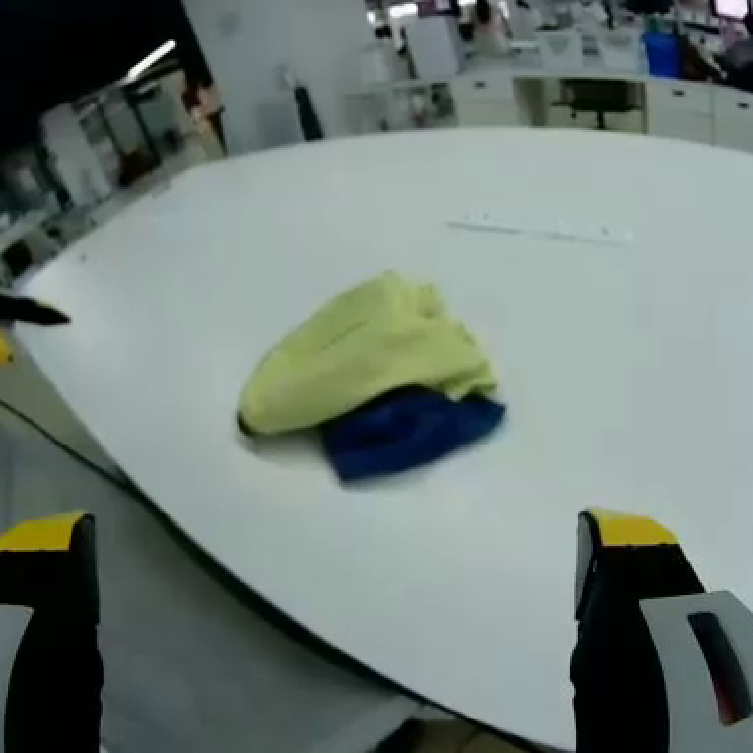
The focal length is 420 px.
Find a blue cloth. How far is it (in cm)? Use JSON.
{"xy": [407, 428], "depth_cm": 33.3}
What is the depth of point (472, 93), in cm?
205.9
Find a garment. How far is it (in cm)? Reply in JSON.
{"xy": [385, 336], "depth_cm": 36.5}
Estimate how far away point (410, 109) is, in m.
3.249
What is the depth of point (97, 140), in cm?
454.2
